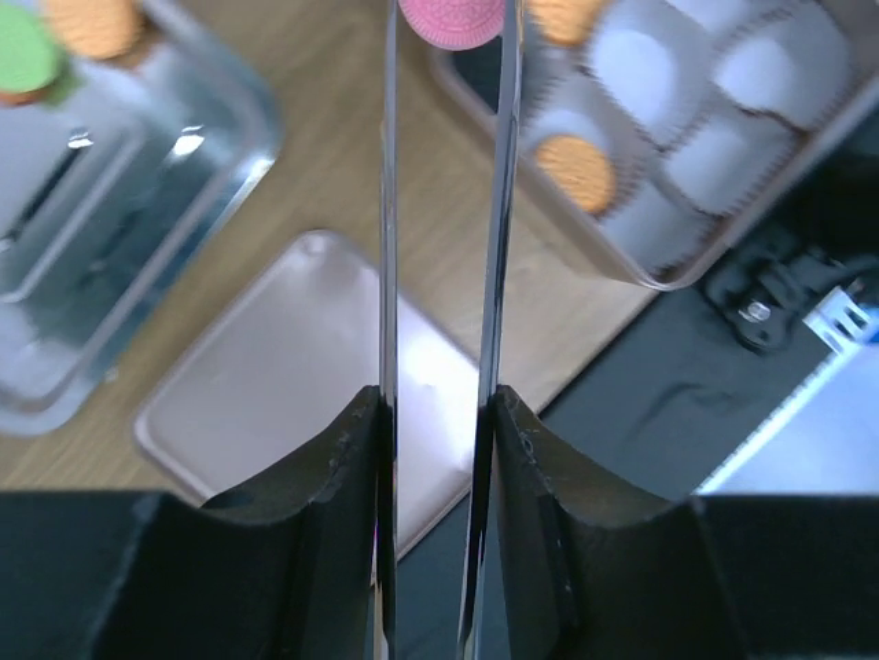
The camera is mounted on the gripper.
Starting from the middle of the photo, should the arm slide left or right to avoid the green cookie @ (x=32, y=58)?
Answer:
Right.
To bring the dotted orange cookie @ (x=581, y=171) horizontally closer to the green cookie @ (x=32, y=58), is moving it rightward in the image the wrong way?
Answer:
Yes.
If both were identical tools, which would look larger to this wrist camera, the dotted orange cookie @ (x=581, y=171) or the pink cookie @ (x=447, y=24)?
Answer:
The pink cookie.
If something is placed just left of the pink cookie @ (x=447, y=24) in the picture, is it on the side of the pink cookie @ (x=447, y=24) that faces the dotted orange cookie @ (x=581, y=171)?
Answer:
No.
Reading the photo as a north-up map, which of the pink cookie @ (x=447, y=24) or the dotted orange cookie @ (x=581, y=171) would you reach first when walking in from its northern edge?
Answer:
The pink cookie.
